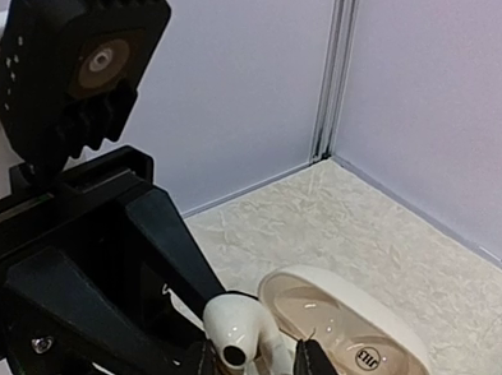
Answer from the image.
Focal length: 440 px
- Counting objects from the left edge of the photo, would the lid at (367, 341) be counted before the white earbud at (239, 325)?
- No.
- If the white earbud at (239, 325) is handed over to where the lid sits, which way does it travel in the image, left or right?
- Right.
